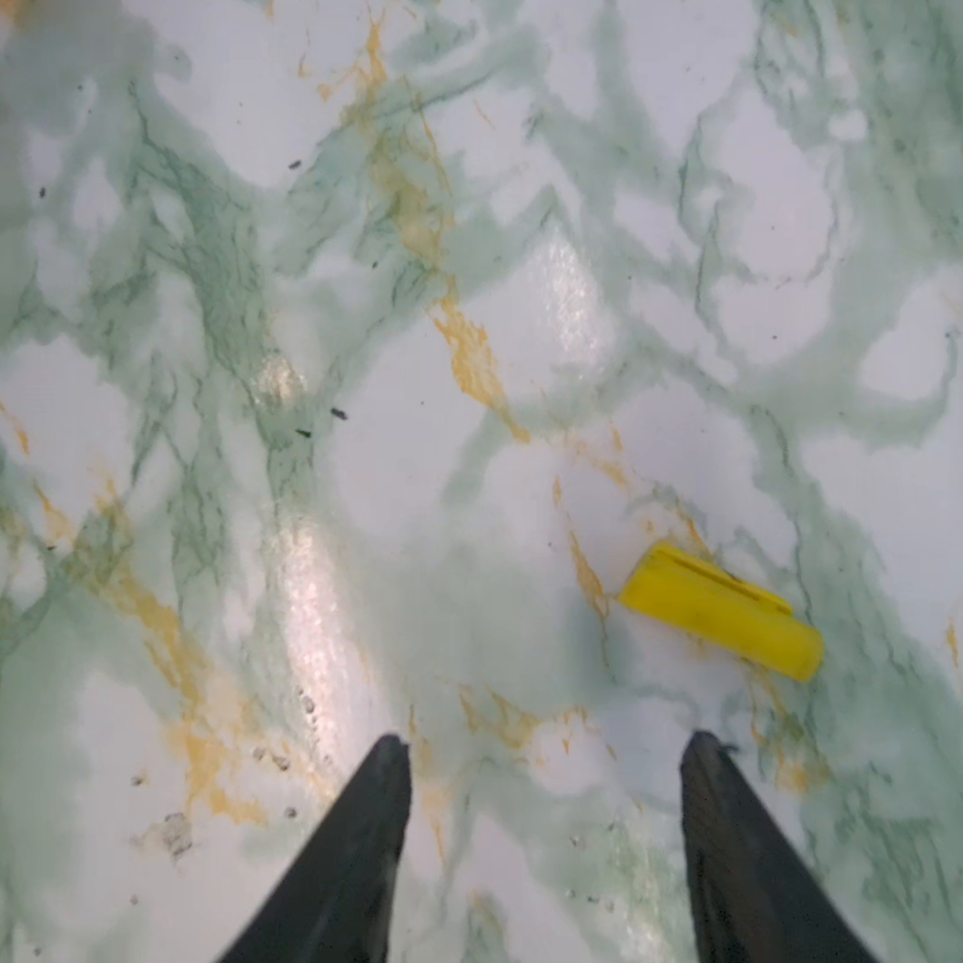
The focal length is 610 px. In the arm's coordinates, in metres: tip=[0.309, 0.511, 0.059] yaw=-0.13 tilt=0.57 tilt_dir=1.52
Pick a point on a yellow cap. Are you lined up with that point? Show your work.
Yellow cap: pixel (723, 613)
Spot straight below the gripper: (539, 681)
Offset right in the picture ≈ 0.039 m
Offset up in the picture ≈ 0.017 m
Picture right, in the arm's axes = (cos(yaw), sin(yaw)) = (cos(-0.13), sin(-0.13)) = (0.992, -0.130)
Picture up, in the arm's axes = (-sin(yaw), cos(yaw)) = (0.130, 0.992)
Move = offset right · picture right + offset up · picture up = 0.039 · (0.992, -0.130) + 0.017 · (0.130, 0.992) = (0.041, 0.012) m
Goal = tip + move = (0.309, 0.511) + (0.041, 0.012) = (0.350, 0.523) m
Distance to move = √(0.041² + 0.012²) = 0.043 m
Lined up (within 0.02 m)? 0.043 ≥ 0.02, so no
